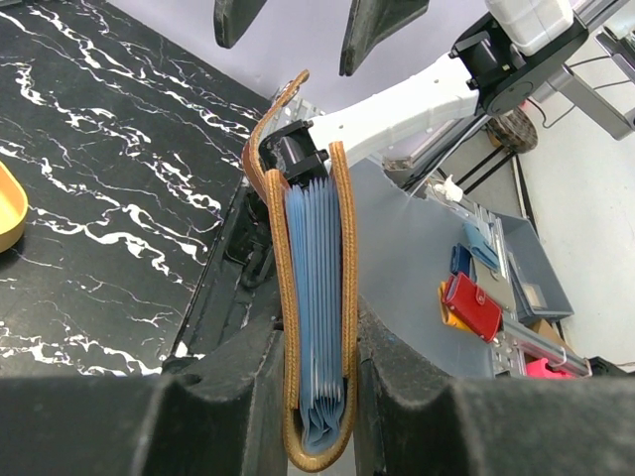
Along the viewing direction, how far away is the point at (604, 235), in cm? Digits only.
246.9
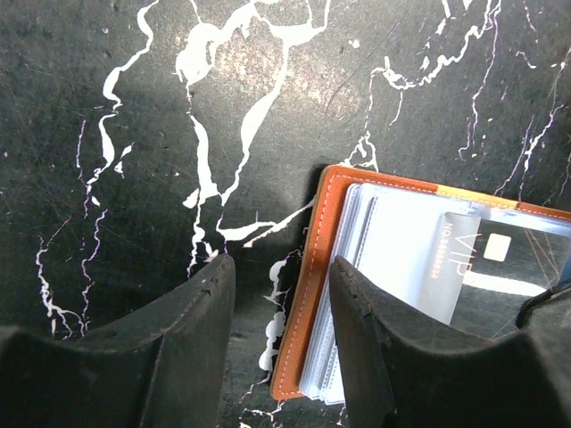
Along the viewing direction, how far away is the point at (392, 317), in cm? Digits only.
8.5
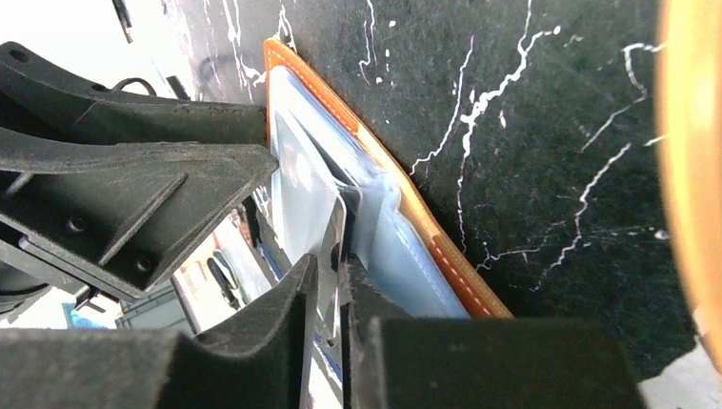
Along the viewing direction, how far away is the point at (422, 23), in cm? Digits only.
9.0
